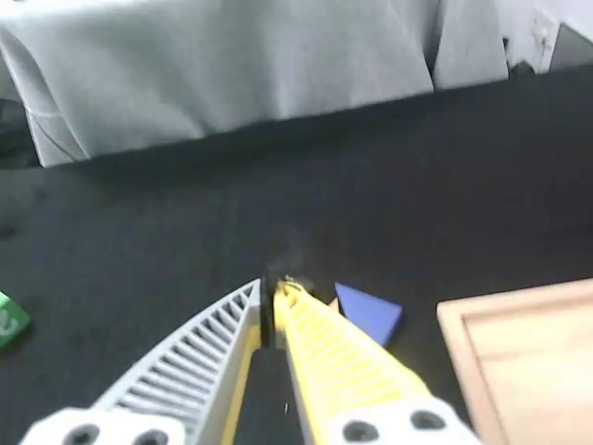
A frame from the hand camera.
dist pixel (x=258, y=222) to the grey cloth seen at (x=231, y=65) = 5.9 inches
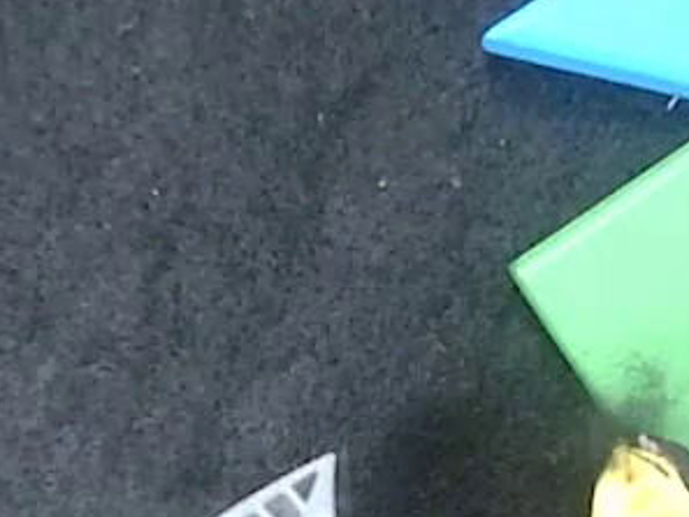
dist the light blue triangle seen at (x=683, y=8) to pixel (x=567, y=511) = 2.5 inches
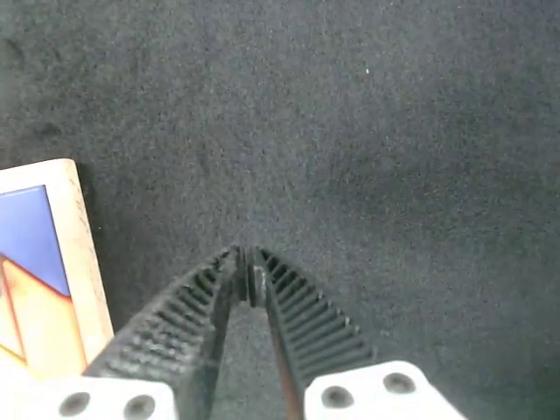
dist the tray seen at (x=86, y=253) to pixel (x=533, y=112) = 7.6 inches
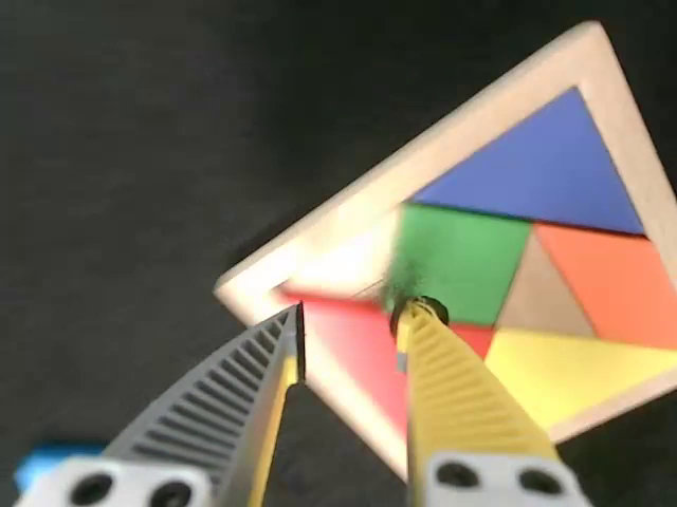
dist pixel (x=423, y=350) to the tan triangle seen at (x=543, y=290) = 2.0 inches
